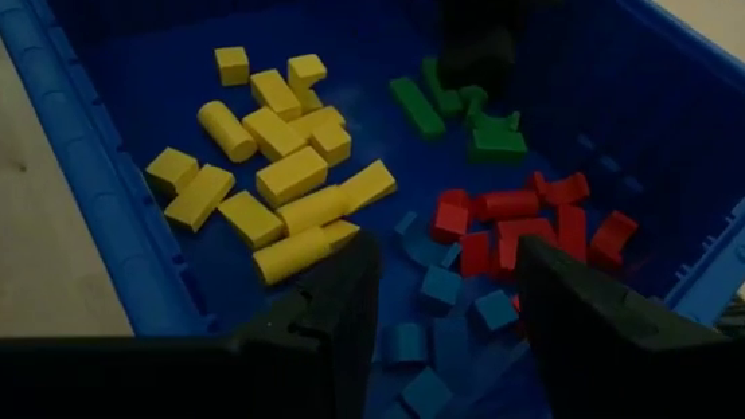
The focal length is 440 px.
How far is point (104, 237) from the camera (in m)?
0.16
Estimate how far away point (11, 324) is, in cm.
31.7
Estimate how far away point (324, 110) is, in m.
0.47
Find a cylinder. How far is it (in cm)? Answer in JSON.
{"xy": [219, 122], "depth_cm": 41.8}
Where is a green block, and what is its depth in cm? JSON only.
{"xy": [422, 116], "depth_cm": 49.9}
